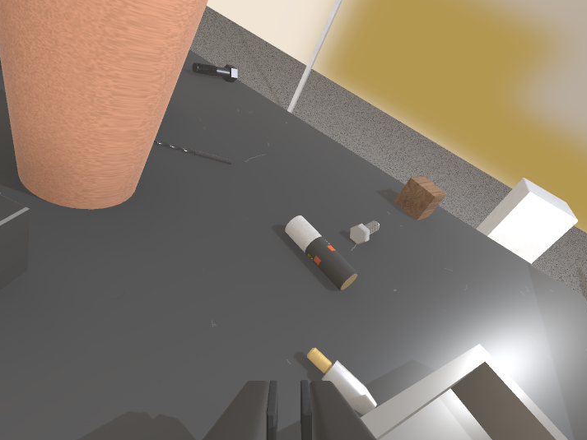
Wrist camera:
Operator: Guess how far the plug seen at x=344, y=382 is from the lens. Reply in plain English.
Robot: The depth is 14.9 centimeters.
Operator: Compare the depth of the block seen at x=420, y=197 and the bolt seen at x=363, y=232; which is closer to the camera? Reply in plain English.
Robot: The bolt is closer.
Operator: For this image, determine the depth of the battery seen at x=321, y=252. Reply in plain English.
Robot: 20.8 centimeters.
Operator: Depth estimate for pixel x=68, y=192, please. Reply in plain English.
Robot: It's roughly 16.5 centimeters from the lens.
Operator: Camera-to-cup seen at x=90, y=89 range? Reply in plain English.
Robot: The cup seen at x=90, y=89 sits about 13.4 centimeters away.
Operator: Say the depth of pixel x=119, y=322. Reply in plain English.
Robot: I'd estimate 13.8 centimeters.
